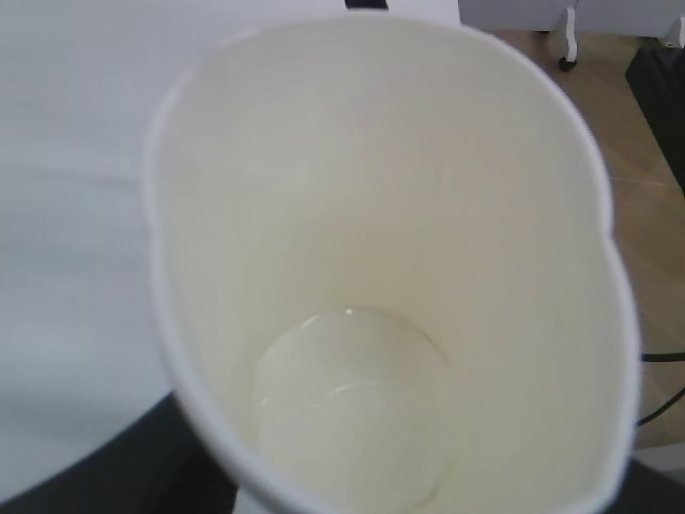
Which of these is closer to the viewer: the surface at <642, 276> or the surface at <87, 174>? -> The surface at <87, 174>.
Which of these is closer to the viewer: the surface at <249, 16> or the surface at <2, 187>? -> The surface at <2, 187>.
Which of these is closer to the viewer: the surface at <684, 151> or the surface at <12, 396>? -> The surface at <12, 396>.
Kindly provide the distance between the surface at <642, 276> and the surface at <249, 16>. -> Approximately 1.219 meters.
